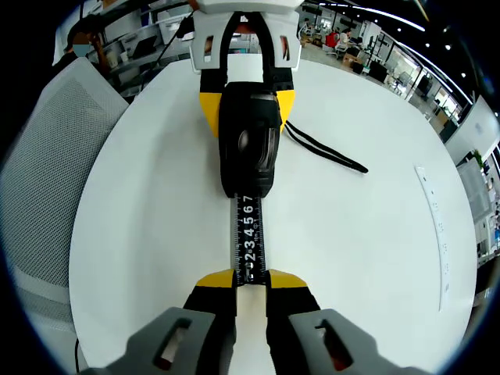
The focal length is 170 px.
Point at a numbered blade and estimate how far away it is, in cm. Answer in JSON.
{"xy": [248, 232], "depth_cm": 12.1}
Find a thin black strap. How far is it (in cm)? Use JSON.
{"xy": [332, 155], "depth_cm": 18.3}
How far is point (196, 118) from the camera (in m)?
0.208
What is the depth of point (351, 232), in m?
0.143
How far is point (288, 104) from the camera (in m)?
0.134
